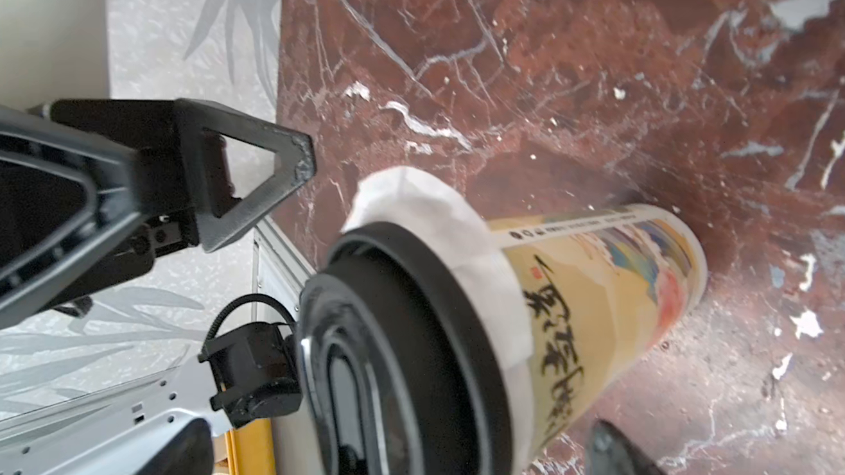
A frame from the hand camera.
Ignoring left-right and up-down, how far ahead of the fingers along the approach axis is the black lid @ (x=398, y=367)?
0.5 inches
